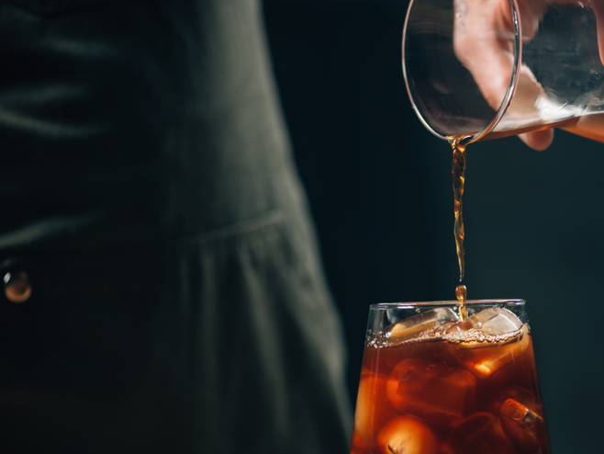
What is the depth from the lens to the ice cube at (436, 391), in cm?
77.9
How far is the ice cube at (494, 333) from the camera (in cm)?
79.2
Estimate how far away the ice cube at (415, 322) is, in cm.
79.8
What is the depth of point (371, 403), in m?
0.798
